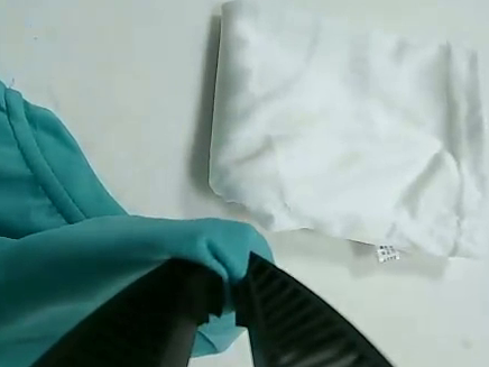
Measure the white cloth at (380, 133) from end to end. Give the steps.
Actual size ≈ 15.5 cm
Edge pixels: (214, 109), (482, 149)
Size in pixels = sqrt((482 - 214)^2 + (149 - 109)^2) = 271 px
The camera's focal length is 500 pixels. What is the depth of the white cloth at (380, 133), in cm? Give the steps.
Distance = focal length * actual size / size in pixels = 500 * 15.5 / 271 = 28.6 cm
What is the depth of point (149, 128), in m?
0.26
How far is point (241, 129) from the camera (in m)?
0.25
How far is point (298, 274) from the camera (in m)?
0.26
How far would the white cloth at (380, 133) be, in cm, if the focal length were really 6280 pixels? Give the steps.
Distance = focal length * actual size / size in pixels = 6280 * 15.5 / 271 = 359.2 cm
